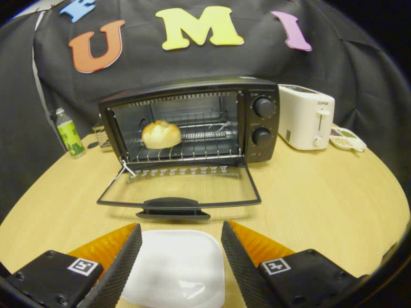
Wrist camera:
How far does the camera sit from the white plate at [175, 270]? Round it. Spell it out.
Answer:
Six inches.
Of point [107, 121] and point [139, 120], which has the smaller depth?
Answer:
Point [107, 121].
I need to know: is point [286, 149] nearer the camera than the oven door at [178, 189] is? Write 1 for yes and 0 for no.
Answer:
0
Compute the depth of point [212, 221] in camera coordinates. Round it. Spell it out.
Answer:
Nine inches.
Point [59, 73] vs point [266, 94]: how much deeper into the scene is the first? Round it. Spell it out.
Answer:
Eight inches.
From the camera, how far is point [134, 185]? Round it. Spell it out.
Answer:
Twelve inches.
